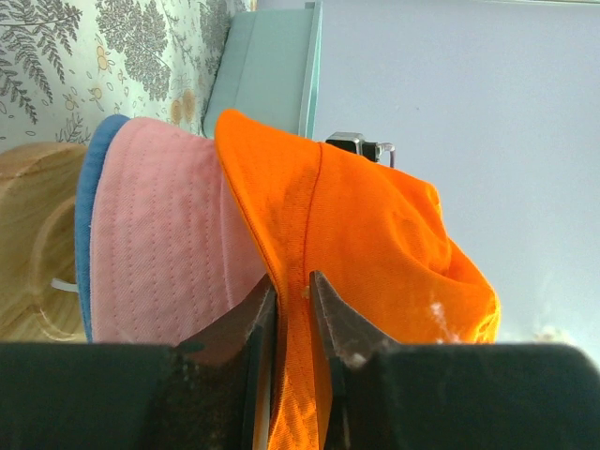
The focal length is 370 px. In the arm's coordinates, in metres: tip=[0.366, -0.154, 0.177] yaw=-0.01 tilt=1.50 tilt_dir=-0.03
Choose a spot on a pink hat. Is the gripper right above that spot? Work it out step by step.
Pink hat: pixel (175, 260)
Spot straight below the gripper: (137, 264)
Offset right in the picture ≈ 0.007 m
Offset up in the picture ≈ -0.005 m
Picture right, in the arm's axes = (cos(yaw), sin(yaw)) = (cos(-0.01), sin(-0.01)) = (1.000, -0.010)
Picture up, in the arm's axes = (-sin(yaw), cos(yaw)) = (0.010, 1.000)
Move = offset right · picture right + offset up · picture up = 0.007 · (1.000, -0.010) + (-0.005) · (0.010, 1.000) = (0.007, -0.005) m
New position = tip + move = (0.366, -0.154) + (0.007, -0.005) = (0.373, -0.159) m
Distance to move = √(0.007² + (-0.005)²) = 0.009 m
Lined up (within 0.02 m)? 0.009 < 0.02, so yes
